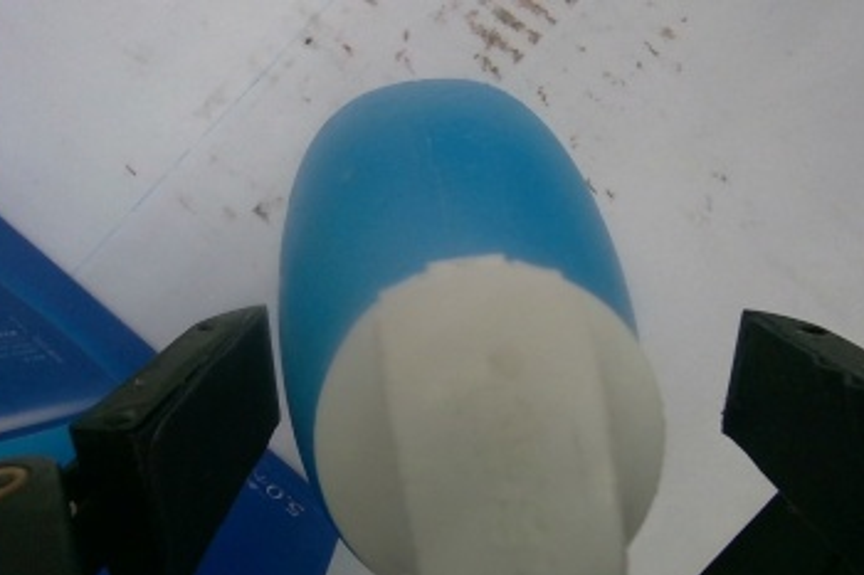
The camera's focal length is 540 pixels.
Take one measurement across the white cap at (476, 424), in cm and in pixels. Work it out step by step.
True span ≈ 3.1 cm
Opposite edges: (317, 424), (662, 424)
Span in pixels = 662 − 317 = 345 px
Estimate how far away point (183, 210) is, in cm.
22.9
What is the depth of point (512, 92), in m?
0.234
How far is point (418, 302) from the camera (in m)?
0.050
